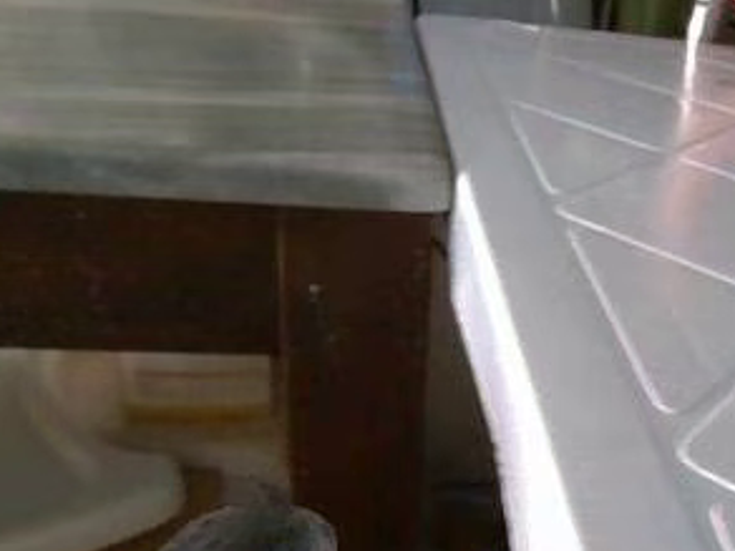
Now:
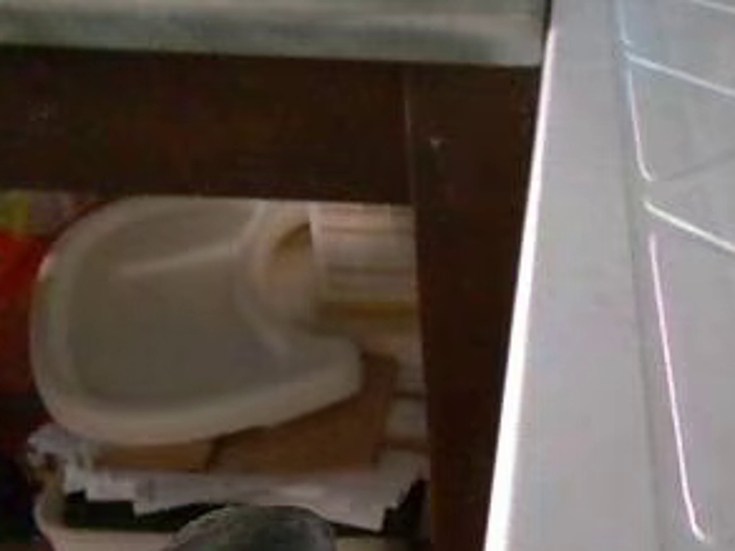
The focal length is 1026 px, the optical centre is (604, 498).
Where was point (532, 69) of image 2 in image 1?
[437, 214]
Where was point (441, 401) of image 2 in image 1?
out of view
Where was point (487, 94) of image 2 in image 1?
[380, 240]
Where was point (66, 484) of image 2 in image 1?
out of view
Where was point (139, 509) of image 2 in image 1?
out of view
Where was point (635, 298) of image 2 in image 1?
out of view
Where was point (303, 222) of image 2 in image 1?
hidden
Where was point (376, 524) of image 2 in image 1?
out of view
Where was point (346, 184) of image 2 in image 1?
[202, 335]
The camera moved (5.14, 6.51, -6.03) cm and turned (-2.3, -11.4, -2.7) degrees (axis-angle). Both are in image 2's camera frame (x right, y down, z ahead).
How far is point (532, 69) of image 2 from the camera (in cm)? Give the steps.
In image 1: (437, 214)
Lens distortion: small
With the camera's turn undone = (437, 214) rotated by (2.3, 11.4, 2.7) degrees = (656, 170)
Disparity in x = 656 - 532 = 124 px
Pixels from centre = 656 - 604 = 52 px
Depth = (focal length * move right - pixels from centre * move ahead) / disparity = (1026 * 5.14 - 52 * (-6.03)) / 124 = (5273.64 - (-313.56)) / 124 = 5587.2 / 124 = 45.1 cm
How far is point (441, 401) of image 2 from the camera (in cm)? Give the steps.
In image 1: out of view, so can't triangulate
Estimated depth ≈ 59.0 cm
